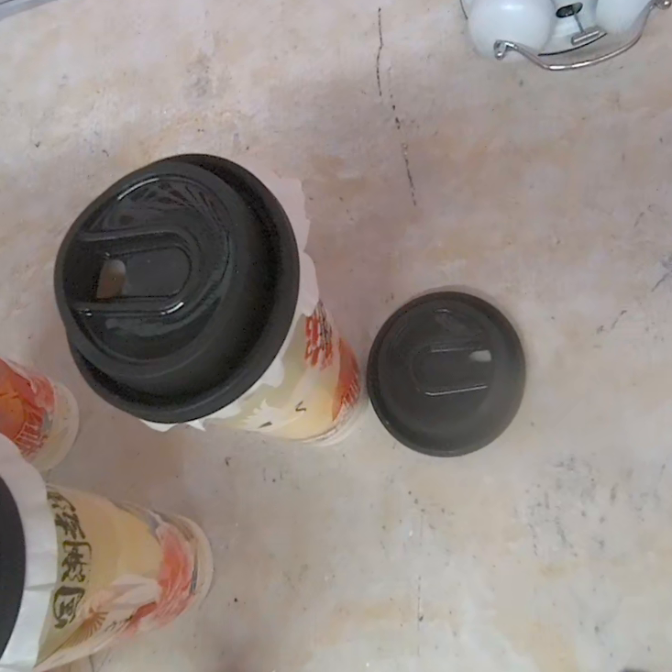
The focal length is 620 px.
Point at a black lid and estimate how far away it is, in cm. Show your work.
Pixel: (177, 279)
Endpoints: (143, 168), (219, 409)
Span in the image = sqrt((219 - 143)^2 + (409 - 168)^2) = 253 px
Physical span ≈ 8.2 cm
Depth = focal length * physical span / span in the image = 620 * 8.2 / 253 = 20.1 cm
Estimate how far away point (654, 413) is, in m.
0.327
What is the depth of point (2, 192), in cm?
49.8
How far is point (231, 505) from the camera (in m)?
0.381
